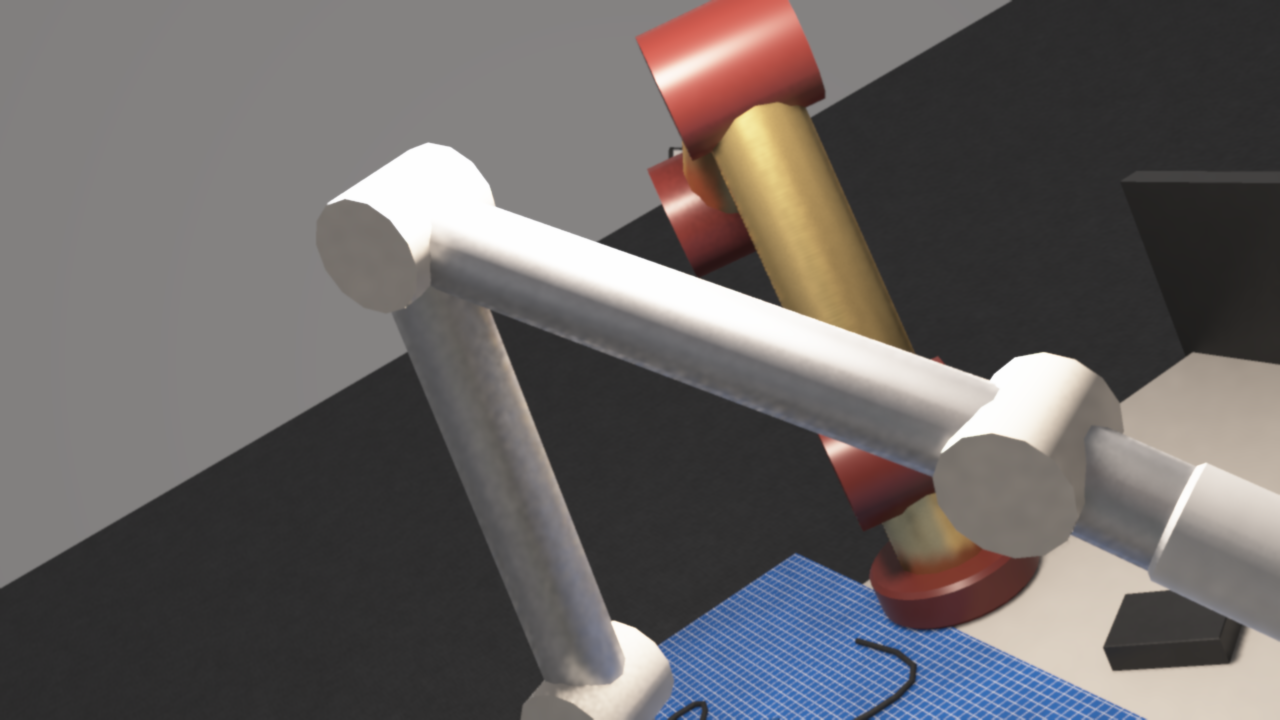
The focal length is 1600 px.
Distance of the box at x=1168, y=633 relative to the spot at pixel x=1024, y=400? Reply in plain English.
It's about 0.40 m.

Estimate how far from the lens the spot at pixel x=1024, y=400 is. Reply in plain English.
About 0.73 m from the camera.

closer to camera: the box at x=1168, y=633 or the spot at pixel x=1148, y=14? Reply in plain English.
the box at x=1168, y=633

